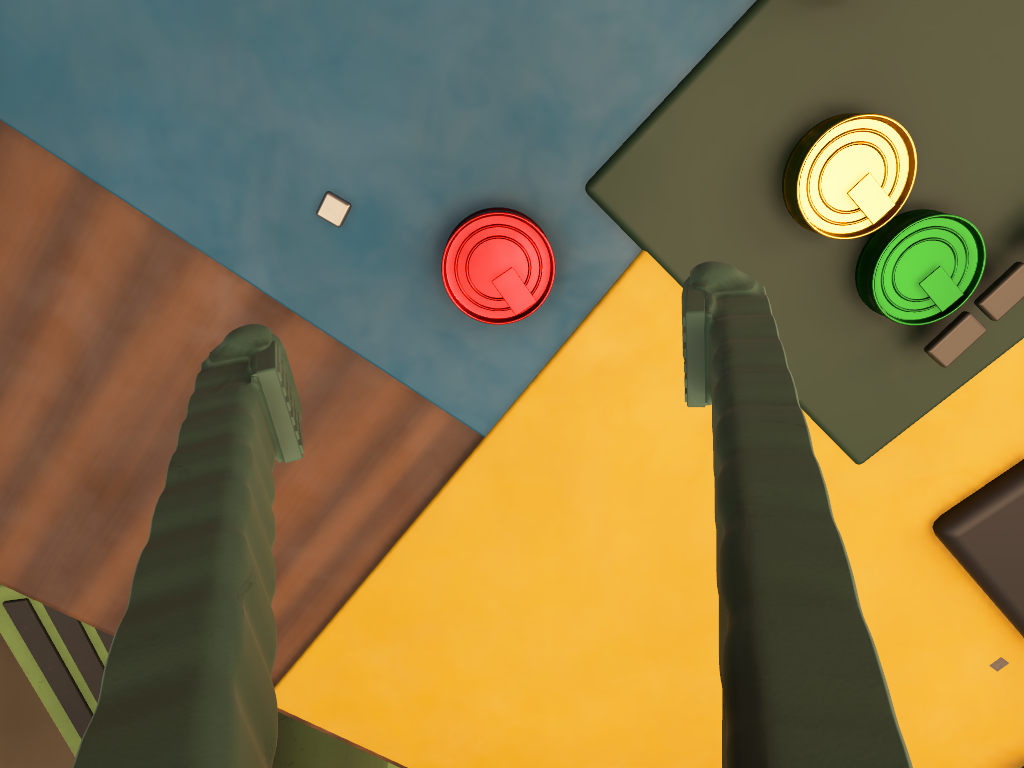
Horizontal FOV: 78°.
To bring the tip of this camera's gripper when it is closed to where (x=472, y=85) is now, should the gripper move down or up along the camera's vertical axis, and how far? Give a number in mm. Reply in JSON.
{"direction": "up", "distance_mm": 136}

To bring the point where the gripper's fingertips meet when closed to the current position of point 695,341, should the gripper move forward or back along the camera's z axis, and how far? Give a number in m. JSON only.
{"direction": "back", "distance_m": 0.041}

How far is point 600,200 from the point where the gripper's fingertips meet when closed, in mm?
146

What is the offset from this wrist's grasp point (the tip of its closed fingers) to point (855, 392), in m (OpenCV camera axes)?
(0.221, 0.020, 0.156)

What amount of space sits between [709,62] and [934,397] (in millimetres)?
249

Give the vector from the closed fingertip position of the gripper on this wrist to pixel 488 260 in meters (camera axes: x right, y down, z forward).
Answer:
(-0.003, -0.052, 0.108)

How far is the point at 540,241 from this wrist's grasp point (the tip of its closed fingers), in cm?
12.4

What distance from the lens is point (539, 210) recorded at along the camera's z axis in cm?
34.4

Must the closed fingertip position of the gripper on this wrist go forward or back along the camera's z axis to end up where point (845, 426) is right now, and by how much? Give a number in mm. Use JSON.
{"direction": "forward", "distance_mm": 166}

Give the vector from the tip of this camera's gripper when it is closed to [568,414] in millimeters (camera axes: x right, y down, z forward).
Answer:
(44, 33, 157)

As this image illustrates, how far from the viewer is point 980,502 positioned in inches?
16.46

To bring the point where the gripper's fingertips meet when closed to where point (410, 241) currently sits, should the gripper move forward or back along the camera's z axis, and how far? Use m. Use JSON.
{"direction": "forward", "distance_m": 0.115}

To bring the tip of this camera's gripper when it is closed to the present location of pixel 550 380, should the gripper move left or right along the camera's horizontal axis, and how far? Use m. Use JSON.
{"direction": "right", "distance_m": 0.033}

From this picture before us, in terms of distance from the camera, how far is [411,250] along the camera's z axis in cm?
35.0

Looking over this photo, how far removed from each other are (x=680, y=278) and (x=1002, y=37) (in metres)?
0.192

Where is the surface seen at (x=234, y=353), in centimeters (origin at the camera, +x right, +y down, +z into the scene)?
(-9.2, -1.0, 20.8)

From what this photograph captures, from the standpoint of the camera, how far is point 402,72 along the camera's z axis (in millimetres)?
315

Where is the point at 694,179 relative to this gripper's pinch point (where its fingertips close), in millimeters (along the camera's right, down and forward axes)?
(106, -94, 102)

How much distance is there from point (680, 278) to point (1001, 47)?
190mm

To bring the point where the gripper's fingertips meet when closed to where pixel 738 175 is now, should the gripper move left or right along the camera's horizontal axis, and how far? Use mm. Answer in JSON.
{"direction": "right", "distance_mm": 130}
